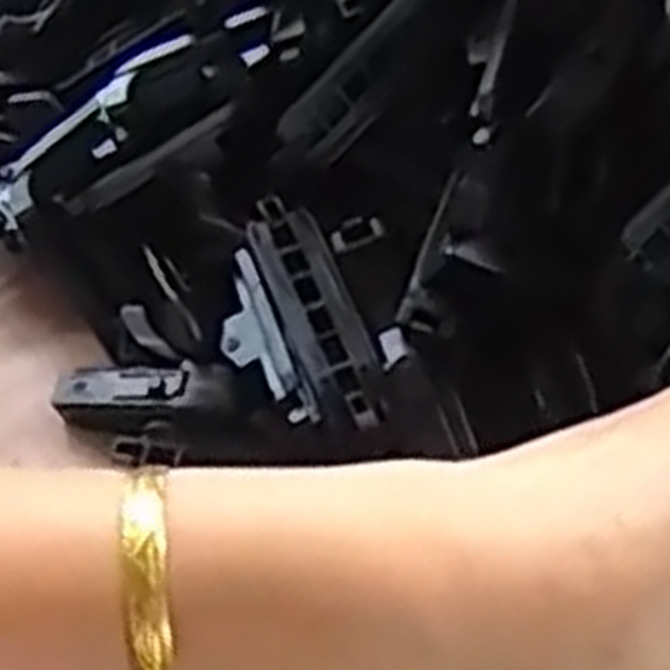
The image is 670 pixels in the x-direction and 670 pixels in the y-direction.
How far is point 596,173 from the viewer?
0.335 m

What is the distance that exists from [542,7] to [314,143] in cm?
6.9

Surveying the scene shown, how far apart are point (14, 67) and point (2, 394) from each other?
109mm

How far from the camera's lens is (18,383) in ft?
1.223

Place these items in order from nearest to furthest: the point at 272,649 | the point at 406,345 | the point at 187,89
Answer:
1. the point at 272,649
2. the point at 406,345
3. the point at 187,89

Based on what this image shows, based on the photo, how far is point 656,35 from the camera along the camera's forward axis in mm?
334

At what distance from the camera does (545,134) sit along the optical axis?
336 millimetres

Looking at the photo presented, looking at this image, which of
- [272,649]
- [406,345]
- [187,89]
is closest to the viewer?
[272,649]

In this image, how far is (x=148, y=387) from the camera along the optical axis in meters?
0.355

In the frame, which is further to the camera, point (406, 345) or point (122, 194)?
point (122, 194)

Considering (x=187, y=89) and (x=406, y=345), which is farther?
(x=187, y=89)

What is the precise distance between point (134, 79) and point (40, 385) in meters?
0.088

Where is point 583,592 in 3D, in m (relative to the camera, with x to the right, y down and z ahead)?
(0.045, 0.047, 0.248)

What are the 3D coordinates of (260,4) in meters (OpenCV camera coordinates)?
(-0.021, -0.093, 0.380)

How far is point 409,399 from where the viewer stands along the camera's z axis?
0.333 meters

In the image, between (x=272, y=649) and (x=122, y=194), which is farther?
(x=122, y=194)

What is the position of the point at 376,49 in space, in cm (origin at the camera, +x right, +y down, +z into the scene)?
(1.1, -7.6, 36.1)

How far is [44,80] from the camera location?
1.338ft

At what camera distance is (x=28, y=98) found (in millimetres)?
407

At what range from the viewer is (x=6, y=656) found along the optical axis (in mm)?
269

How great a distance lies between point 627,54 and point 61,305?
17.1 cm

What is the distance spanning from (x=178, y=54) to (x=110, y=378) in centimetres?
9.1

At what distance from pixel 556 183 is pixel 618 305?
0.034m
